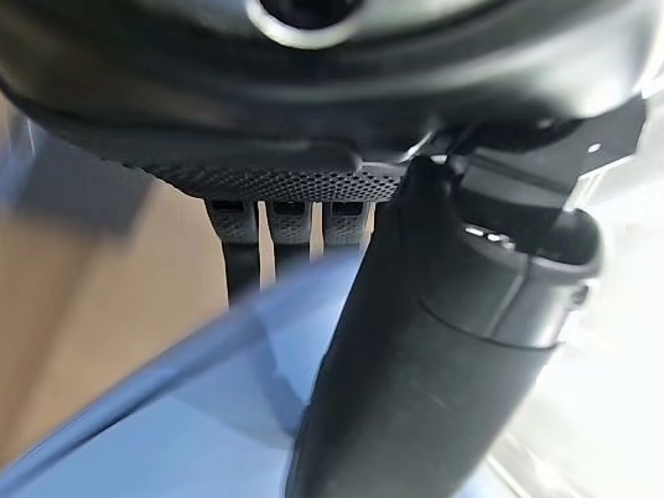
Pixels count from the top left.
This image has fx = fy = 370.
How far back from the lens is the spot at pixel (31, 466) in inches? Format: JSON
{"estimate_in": 4.9}
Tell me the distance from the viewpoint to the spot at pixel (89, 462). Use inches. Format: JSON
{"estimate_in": 5.0}
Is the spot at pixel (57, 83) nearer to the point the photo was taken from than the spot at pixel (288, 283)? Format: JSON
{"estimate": true}
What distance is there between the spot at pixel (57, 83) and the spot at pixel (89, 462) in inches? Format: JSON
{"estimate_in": 5.2}
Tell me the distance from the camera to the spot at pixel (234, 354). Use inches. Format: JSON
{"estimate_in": 4.8}
